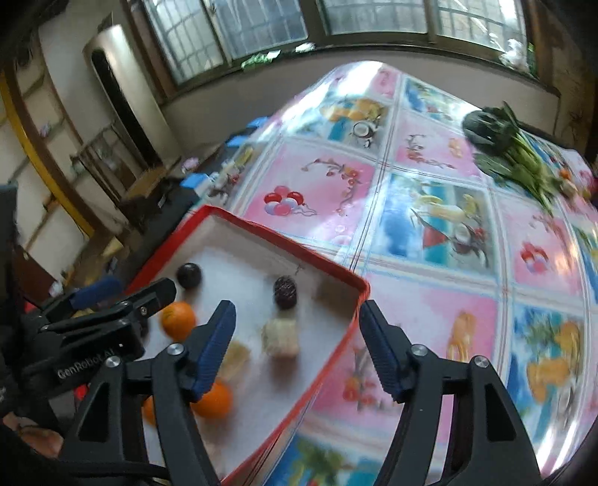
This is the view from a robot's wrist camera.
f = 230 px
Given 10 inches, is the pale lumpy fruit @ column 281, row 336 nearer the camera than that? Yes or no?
yes
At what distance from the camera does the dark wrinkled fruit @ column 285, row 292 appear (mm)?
178 millimeters
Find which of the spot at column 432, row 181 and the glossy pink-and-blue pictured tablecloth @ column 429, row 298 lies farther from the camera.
the spot at column 432, row 181
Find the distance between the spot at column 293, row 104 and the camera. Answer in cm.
34.0 centimeters
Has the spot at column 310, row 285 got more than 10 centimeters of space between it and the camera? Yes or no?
yes
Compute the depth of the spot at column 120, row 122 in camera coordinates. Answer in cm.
111.6 centimeters
